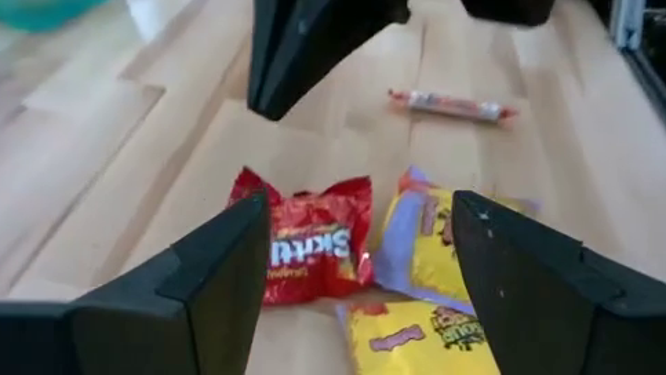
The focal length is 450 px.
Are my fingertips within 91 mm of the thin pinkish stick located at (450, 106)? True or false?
False.
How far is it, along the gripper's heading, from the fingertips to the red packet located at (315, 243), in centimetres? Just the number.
8.2
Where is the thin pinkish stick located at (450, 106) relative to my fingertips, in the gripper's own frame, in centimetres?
7.9 to the right, then 3.6 down, then 20.4 forward
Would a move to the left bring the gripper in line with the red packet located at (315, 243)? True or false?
True.
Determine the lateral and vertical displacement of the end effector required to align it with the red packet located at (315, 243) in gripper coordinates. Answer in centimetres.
1.4 to the left, then 6.5 down
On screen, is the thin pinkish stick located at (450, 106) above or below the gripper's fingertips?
Above.
